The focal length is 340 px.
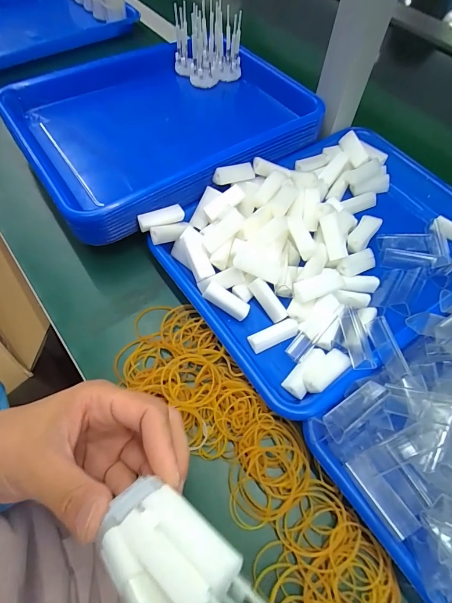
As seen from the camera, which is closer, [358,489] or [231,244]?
[358,489]

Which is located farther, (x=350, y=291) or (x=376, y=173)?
(x=376, y=173)

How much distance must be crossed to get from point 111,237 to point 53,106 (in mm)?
235

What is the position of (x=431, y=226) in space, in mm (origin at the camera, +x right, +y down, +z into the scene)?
(237, -87, 389)

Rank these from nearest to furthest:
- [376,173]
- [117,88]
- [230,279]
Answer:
[230,279]
[376,173]
[117,88]

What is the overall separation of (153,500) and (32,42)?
714 mm

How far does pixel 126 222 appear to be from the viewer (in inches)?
13.45

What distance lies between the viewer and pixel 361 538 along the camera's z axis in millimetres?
246

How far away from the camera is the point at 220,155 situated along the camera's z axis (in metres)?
0.357

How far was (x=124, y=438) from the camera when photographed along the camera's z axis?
211 mm

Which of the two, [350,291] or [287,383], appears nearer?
[287,383]

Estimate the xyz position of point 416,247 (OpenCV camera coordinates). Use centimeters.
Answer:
(21.1, -6.0, 37.4)

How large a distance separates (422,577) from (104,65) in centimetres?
61.1

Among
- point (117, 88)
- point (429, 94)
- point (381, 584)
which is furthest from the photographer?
point (429, 94)

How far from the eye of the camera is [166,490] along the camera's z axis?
157mm

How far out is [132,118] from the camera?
0.491 metres

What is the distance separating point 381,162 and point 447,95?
851 millimetres

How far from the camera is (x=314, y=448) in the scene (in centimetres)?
25.9

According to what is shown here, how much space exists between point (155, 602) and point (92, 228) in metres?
0.289

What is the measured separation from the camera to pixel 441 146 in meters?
1.108

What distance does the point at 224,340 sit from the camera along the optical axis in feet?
0.981

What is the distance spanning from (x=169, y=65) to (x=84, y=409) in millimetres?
487

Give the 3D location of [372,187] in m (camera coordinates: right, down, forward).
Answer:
(0.176, -0.137, 0.406)
